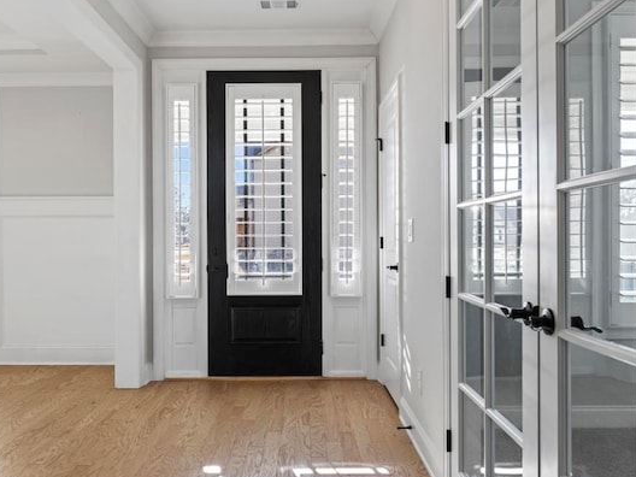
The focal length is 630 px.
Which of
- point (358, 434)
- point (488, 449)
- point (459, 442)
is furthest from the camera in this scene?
point (358, 434)

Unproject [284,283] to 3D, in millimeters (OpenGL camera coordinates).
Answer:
(-265, -359, -5005)

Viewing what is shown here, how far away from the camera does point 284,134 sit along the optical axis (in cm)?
499

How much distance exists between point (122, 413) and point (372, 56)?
326 cm

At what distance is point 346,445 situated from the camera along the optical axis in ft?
11.4

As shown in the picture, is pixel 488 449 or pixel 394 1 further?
pixel 394 1

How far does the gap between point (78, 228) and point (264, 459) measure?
3.14 meters

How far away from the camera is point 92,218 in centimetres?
547

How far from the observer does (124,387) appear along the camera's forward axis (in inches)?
184

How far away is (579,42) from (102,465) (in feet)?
9.30

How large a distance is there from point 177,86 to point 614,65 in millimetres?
4128

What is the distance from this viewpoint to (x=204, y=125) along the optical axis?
4.96m

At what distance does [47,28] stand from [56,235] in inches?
74.7

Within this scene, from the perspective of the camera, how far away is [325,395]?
453 cm

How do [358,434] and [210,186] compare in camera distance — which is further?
[210,186]

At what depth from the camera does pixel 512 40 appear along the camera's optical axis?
1922mm

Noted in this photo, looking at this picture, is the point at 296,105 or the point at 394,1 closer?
the point at 394,1

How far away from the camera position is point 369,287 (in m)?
5.02

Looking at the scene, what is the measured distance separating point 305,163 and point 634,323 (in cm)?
390

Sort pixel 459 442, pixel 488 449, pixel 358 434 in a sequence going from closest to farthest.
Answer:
pixel 488 449 < pixel 459 442 < pixel 358 434

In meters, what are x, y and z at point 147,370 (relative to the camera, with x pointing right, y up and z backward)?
(-1.33, -1.03, -4.85)

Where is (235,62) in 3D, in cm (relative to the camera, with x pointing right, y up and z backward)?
(-66, 141, -497)

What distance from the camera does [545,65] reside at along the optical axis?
5.40 feet
